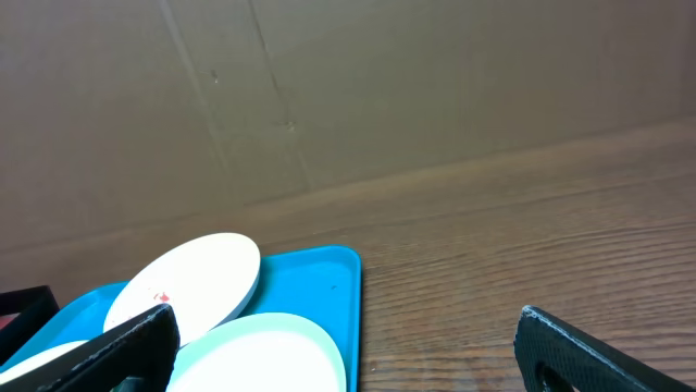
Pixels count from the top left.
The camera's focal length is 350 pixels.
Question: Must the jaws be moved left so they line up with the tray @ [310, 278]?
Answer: Yes.

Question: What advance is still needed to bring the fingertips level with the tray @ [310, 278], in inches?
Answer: 10.6 in.

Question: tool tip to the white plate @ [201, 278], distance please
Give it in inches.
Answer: 16.4 in.

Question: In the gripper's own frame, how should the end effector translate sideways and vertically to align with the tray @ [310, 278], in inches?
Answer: Left 1.7 in / down 7.6 in.

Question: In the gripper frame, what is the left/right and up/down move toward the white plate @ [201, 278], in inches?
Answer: Left 7.5 in / down 8.6 in.

